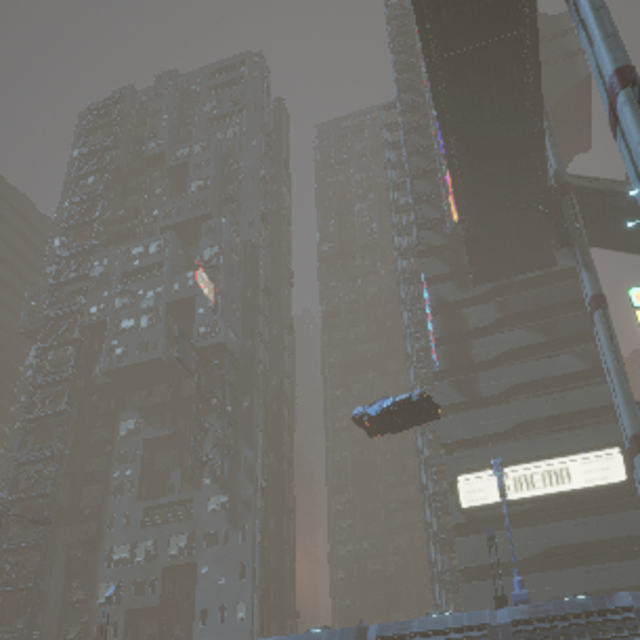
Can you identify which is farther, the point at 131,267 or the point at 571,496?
the point at 131,267

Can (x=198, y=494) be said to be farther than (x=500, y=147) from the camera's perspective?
Yes

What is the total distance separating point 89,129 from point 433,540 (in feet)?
215

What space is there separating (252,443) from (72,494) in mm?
16529

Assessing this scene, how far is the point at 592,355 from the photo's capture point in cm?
4548

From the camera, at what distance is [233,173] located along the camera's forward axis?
7621 centimetres

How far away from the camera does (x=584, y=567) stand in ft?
121

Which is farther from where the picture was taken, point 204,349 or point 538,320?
point 204,349

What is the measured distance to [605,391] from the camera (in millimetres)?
43521

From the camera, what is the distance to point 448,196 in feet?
181

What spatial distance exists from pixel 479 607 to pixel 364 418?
15733 mm

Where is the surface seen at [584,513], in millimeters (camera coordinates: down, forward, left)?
(12251, 40222, -16736)

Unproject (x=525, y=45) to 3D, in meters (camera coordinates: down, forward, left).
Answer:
(-13.79, 38.52, -10.85)

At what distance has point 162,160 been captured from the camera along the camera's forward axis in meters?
81.3

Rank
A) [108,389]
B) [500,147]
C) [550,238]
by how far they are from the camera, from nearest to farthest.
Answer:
1. [500,147]
2. [550,238]
3. [108,389]

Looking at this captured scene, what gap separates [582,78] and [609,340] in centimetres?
4129

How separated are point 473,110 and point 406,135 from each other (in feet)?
86.4

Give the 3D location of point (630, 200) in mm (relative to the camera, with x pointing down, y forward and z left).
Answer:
(-7090, 44135, -19669)

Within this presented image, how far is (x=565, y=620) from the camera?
25866 mm

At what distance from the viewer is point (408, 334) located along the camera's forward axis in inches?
2247

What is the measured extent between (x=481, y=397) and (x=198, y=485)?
27.0 meters

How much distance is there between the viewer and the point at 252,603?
45.9 m

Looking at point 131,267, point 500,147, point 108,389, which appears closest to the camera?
point 500,147
